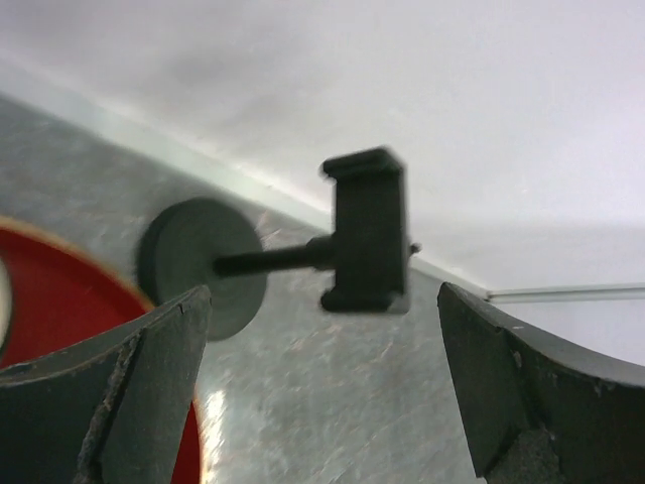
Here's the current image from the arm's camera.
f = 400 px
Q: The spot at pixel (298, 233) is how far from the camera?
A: ~41.2 cm
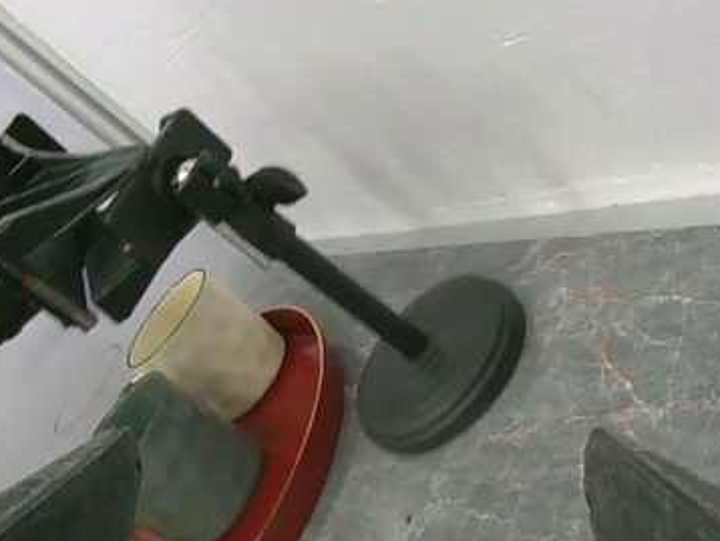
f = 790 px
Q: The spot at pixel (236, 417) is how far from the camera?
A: ~57.5 cm
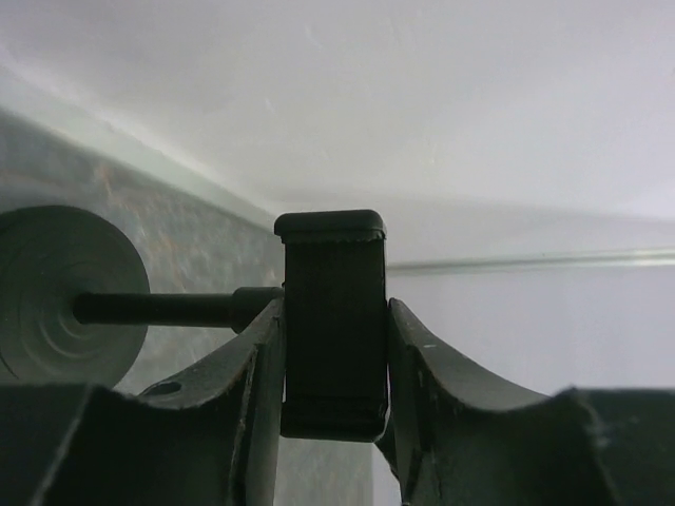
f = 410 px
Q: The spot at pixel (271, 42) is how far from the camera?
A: ~20.2 cm
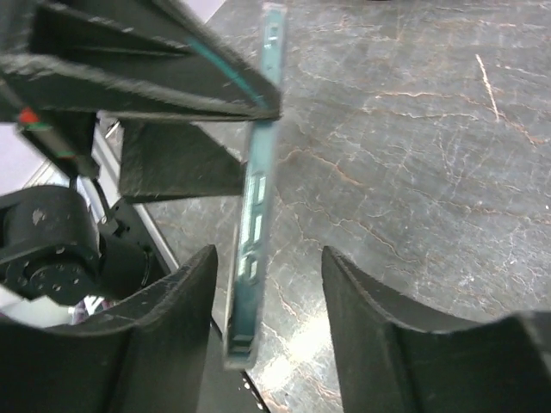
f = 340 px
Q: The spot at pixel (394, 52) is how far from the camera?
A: ~32.4 cm
